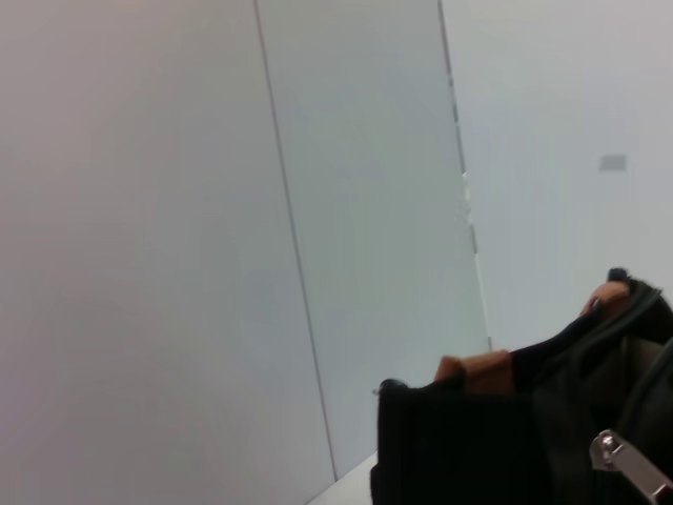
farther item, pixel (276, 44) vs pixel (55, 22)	Pixel (276, 44).
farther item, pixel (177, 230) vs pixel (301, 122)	Pixel (301, 122).
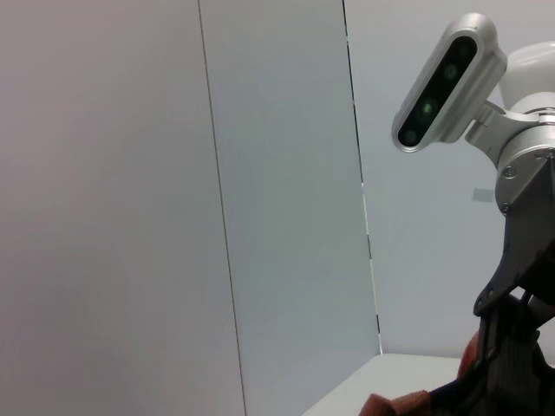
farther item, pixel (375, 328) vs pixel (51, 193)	Pixel (375, 328).
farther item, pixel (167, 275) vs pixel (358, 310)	Pixel (358, 310).
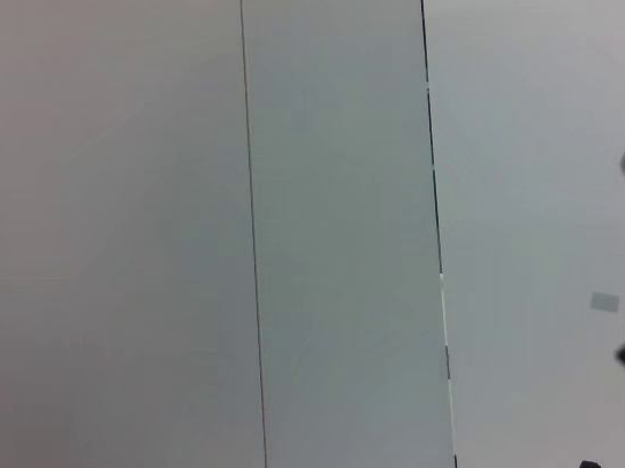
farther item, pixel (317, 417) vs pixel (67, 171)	Pixel (317, 417).
